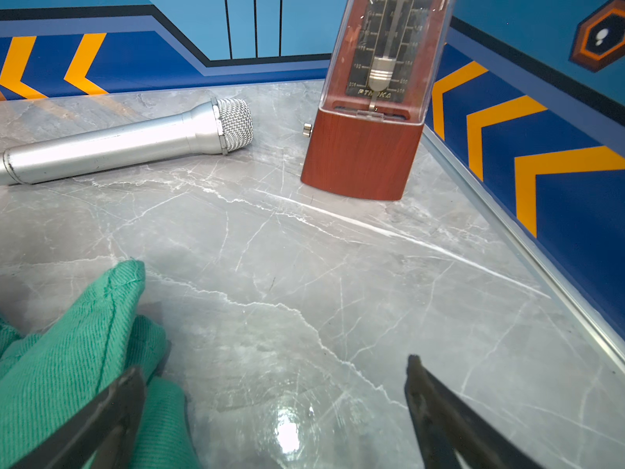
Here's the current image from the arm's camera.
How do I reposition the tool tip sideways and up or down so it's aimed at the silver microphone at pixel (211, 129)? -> 6.1 cm to the left, then 5.6 cm up.
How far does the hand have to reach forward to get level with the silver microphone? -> 19.4 cm.
